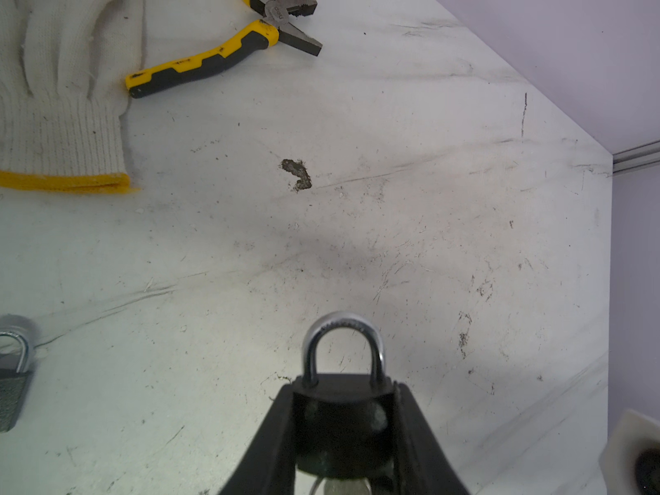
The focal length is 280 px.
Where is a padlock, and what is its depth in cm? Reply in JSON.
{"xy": [342, 404], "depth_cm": 8.0}
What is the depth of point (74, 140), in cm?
17.5
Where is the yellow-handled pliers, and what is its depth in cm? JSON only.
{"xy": [271, 29], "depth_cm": 23.3}
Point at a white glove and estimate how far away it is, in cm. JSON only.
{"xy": [54, 54], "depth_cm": 17.0}
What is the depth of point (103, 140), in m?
0.183
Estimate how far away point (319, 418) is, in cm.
8.1
